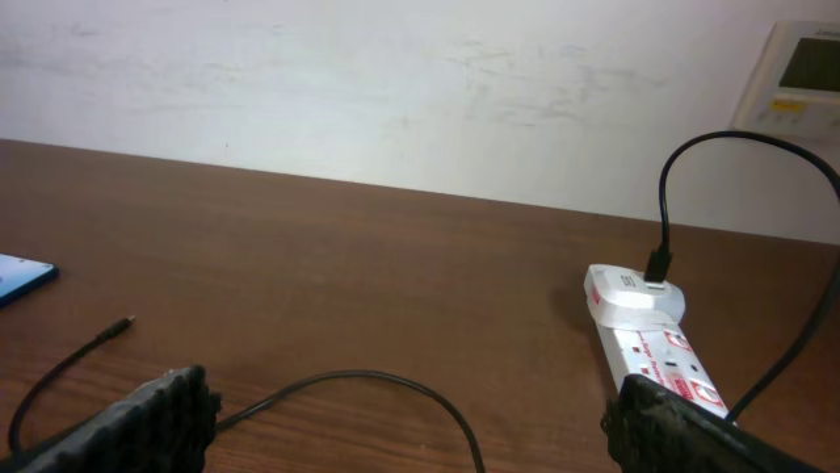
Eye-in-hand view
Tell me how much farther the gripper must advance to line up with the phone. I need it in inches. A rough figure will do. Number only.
10

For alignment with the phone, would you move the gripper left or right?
left

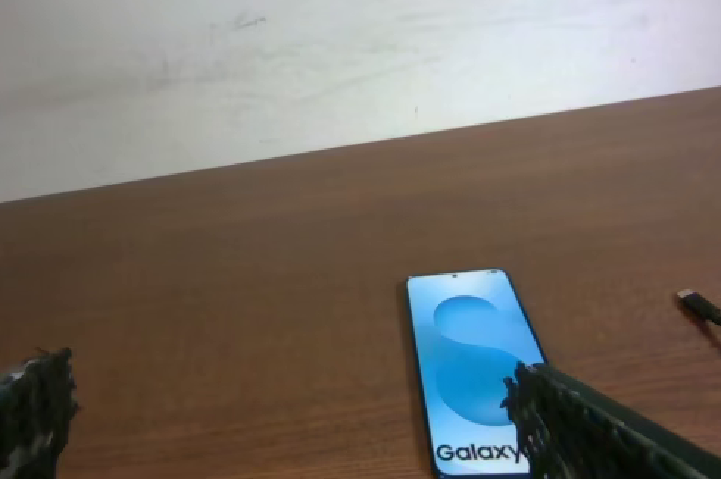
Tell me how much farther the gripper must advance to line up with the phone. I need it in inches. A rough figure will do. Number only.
7

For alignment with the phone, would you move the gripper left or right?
right

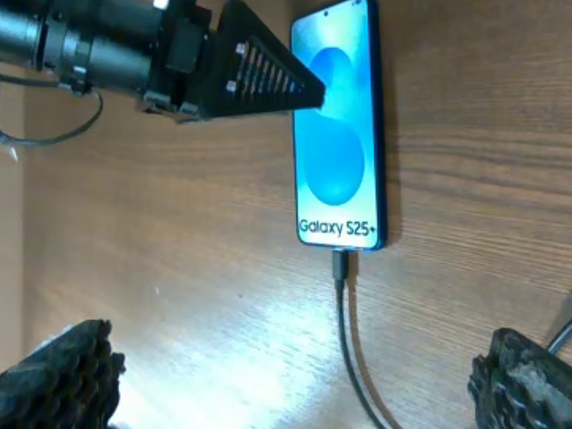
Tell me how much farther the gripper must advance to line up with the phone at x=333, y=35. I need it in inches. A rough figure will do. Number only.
10

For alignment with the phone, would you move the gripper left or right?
right

